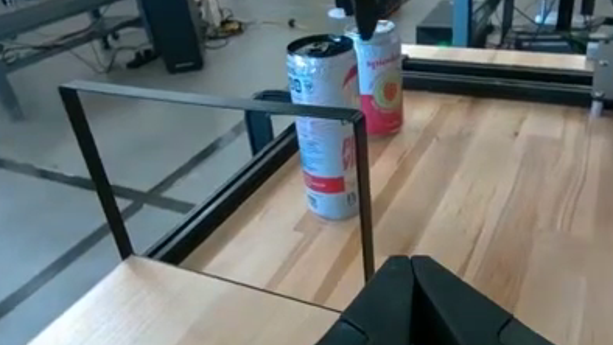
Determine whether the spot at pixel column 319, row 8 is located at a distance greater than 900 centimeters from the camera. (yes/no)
no

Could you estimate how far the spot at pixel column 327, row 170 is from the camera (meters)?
Somewhere near 0.437 meters.

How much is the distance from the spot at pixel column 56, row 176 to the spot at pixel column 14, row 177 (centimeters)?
Roughly 22.2 centimeters.

